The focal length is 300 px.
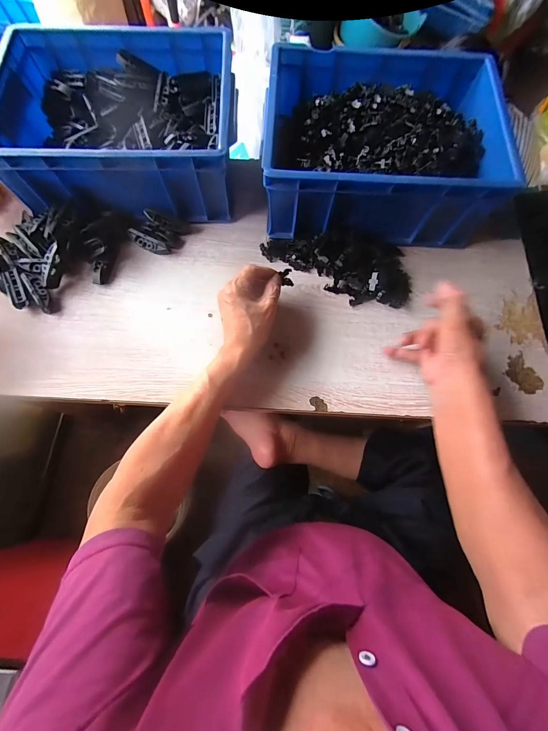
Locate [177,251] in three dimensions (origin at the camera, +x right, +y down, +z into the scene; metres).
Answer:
(-0.158, -0.187, 0.498)

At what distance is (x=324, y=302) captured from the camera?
1.562 feet

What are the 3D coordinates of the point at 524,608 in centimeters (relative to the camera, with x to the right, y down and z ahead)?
(22.3, 21.7, 27.1)

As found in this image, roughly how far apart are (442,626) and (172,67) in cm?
81.5

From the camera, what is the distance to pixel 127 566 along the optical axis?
10.09 inches

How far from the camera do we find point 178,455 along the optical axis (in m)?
0.343

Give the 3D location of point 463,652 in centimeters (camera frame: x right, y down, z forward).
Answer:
(14.8, 22.4, 23.8)

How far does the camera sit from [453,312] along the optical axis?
35.1cm

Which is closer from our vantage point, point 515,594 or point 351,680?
point 351,680

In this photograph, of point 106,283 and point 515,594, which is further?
point 106,283

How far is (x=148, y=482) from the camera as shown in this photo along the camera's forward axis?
31.7cm

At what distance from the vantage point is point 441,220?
458mm

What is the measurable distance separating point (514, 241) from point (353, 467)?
19.15 inches

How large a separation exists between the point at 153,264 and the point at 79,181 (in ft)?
0.467

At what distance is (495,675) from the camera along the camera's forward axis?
22.0 centimetres

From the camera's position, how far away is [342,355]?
447mm

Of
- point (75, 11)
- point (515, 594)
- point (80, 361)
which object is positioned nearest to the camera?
point (515, 594)

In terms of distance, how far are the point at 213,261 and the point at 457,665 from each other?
0.527 metres

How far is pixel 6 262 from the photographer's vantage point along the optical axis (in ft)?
1.527

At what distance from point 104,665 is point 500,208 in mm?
686

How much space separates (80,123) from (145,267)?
0.812 ft

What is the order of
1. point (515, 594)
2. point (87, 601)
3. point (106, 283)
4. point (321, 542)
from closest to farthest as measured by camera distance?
point (87, 601) → point (515, 594) → point (321, 542) → point (106, 283)
